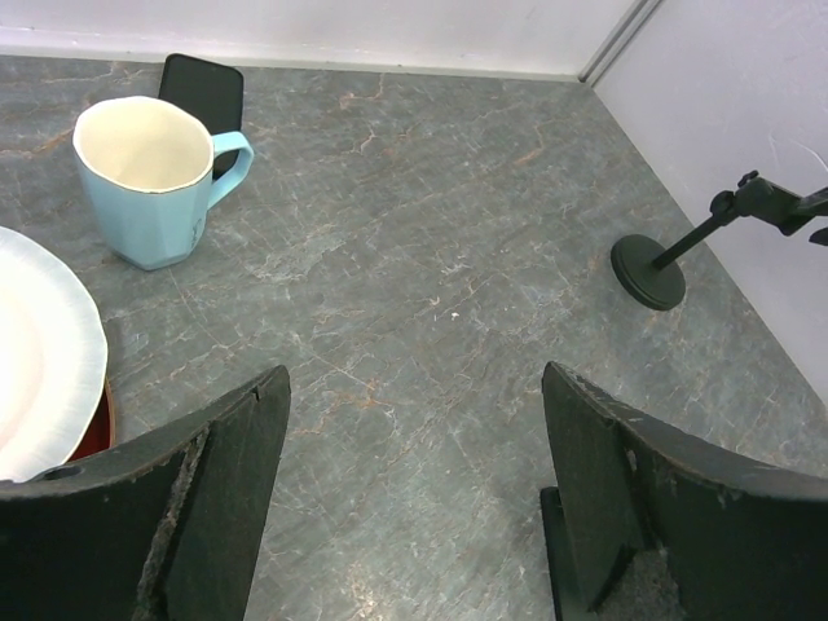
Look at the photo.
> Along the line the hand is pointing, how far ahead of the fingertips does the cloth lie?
This photo doesn't show any cloth.
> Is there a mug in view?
yes
